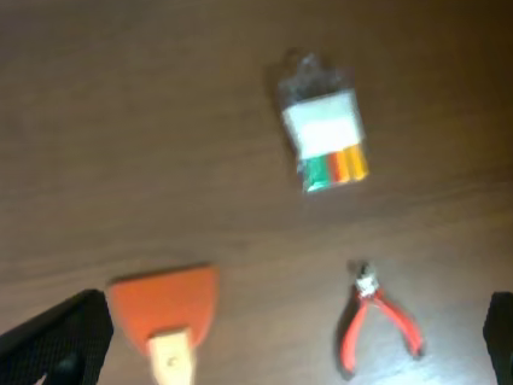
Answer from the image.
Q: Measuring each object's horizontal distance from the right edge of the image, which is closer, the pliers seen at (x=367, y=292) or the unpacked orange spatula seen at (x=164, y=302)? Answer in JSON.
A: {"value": "the pliers"}
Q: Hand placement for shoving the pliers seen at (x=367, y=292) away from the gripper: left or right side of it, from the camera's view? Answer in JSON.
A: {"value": "left"}
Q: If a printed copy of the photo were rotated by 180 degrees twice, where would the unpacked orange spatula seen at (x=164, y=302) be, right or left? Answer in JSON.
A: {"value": "left"}
